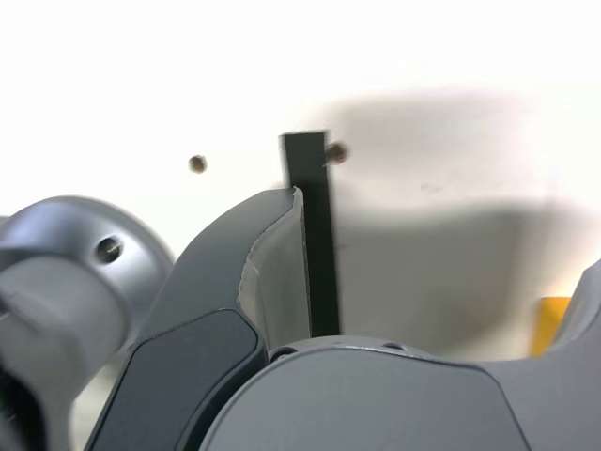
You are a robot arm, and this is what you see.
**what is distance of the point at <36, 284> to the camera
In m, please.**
0.157

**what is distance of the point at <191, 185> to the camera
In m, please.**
0.174

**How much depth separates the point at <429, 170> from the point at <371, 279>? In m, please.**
0.026

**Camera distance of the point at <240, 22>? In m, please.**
0.142

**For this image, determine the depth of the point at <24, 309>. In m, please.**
0.143

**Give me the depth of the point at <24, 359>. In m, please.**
0.132

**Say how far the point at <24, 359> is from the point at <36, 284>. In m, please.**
0.037

